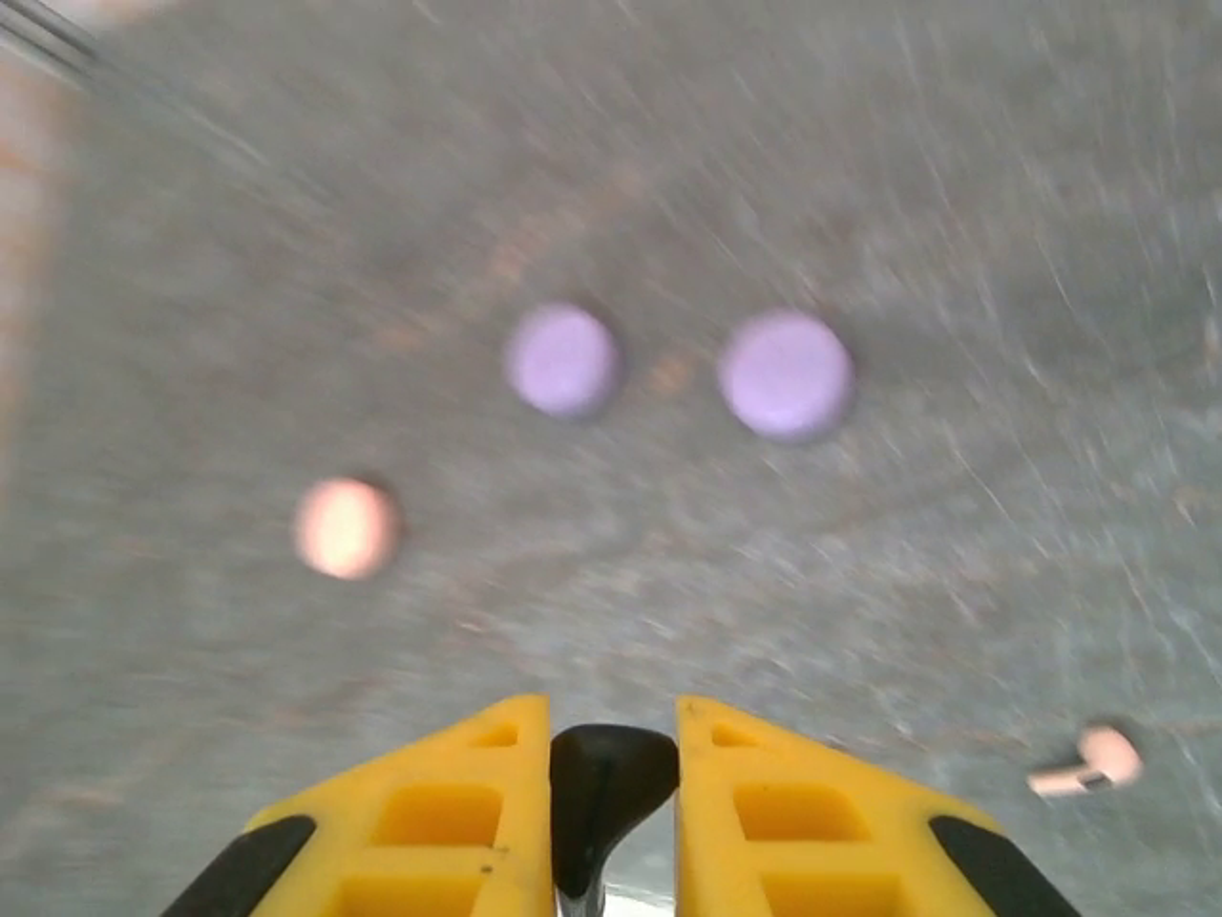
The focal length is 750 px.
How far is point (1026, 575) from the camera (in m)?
0.26
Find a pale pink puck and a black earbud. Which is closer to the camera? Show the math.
Pale pink puck: pixel (346, 528), depth ≈ 37.2 cm
Black earbud: pixel (611, 784), depth ≈ 8.9 cm
Comparison: 8.9 < 37.2
Closer: black earbud
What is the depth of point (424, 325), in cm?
40.0
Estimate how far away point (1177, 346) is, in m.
0.25
